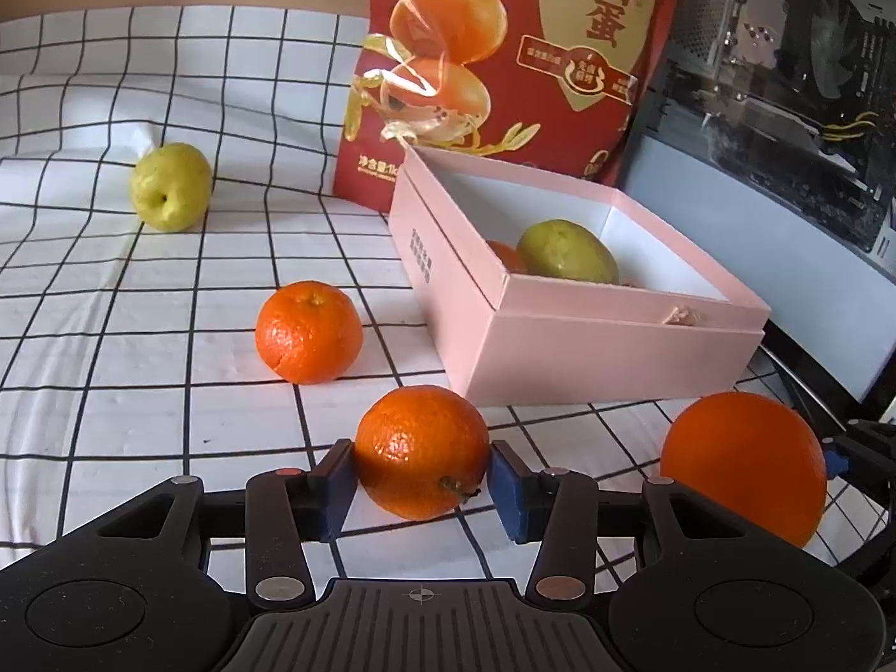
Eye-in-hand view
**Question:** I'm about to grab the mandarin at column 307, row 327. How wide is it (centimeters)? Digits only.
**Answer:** 4.5

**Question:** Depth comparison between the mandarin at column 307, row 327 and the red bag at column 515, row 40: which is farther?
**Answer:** red bag

